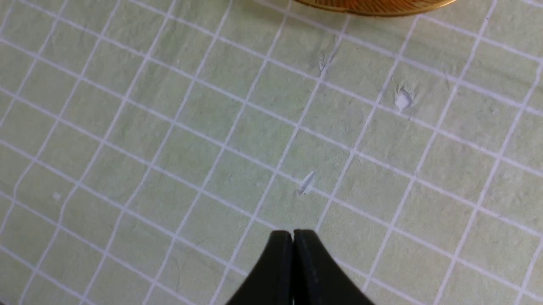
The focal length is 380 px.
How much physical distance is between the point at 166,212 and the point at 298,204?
0.108m

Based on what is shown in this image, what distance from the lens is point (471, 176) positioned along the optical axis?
28.8 centimetres

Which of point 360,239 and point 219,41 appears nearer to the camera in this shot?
point 360,239

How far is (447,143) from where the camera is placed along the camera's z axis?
29.3 cm

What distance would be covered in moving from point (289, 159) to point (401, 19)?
143mm

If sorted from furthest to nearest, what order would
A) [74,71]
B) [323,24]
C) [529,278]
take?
[74,71], [323,24], [529,278]

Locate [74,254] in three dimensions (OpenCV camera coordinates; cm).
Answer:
(-17.0, 7.9, 32.0)

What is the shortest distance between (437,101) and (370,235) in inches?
4.53

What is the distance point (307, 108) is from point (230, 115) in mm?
64

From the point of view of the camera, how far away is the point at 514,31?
297 mm

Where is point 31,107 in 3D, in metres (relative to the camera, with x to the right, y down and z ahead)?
(-0.221, -0.046, 0.343)

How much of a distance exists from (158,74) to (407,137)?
0.213 m

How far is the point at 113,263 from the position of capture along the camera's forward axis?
31.4 centimetres

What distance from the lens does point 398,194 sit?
29.3 cm

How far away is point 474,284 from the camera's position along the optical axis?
27.8cm

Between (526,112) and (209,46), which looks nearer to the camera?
(526,112)

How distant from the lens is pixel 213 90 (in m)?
0.323

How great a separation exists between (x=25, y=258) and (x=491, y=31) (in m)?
0.421

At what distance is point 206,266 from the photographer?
304mm

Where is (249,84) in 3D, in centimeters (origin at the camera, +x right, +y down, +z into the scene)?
(-2.5, -6.2, 31.9)

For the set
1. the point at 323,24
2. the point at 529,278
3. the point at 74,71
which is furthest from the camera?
the point at 74,71

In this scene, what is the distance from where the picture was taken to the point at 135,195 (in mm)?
319

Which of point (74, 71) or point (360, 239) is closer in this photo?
point (360, 239)
